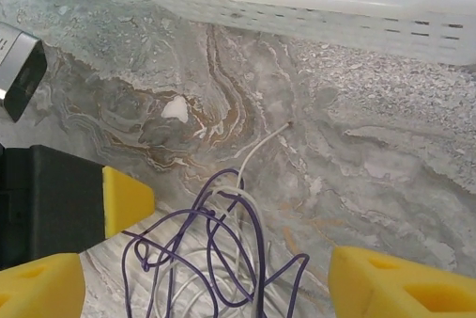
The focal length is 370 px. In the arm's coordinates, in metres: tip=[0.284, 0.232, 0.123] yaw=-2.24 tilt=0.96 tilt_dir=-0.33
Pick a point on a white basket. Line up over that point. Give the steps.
White basket: at (422, 0)
Going straight down, the gripper lands at: (297, 282)
Error right in the image ≈ 0.064 m
Error up in the image ≈ 0.062 m
Image right, in the arm's axes = (cos(yaw), sin(yaw)) = (cos(-2.24), sin(-2.24)) = (-0.620, -0.784)
Image up, in the arm's axes = (-sin(yaw), cos(yaw)) = (0.784, -0.620)
Move = error right × image right + error up × image up = 0.064 × (-0.620, -0.784) + 0.062 × (0.784, -0.620) = (0.009, -0.089) m
New position = tip + move = (0.284, 0.232) + (0.009, -0.089) = (0.293, 0.143) m
Length of the move = √(0.009² + (-0.089)²) = 0.089 m
Lined up to begin with (within 0.02 m)? 0.089 ≥ 0.02, so no
